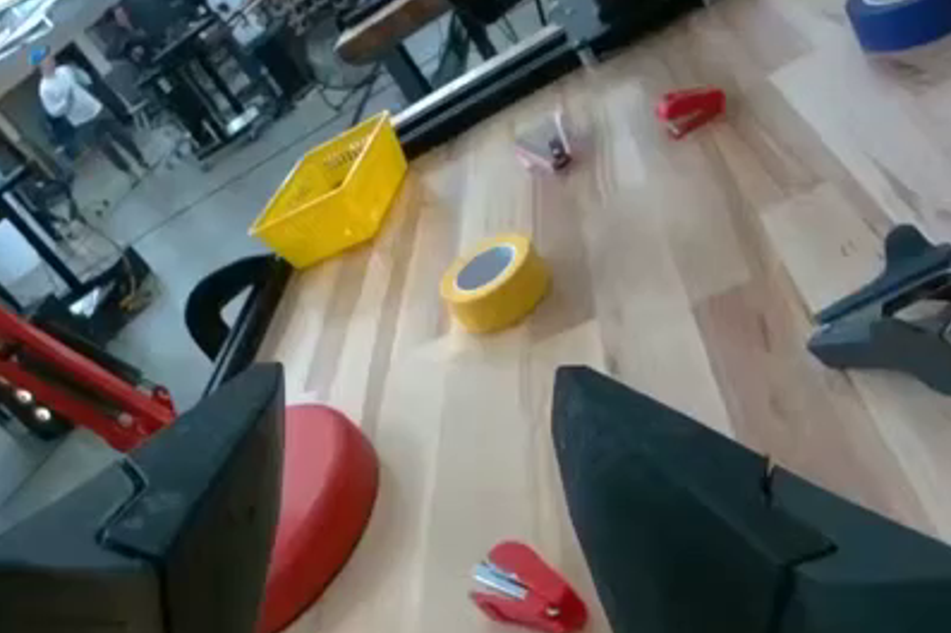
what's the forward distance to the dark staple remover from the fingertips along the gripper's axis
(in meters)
approx. 0.134 meters

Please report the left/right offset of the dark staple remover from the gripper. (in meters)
right by 0.162 meters

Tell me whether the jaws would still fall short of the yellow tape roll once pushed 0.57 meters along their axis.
nope

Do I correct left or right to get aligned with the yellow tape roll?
right

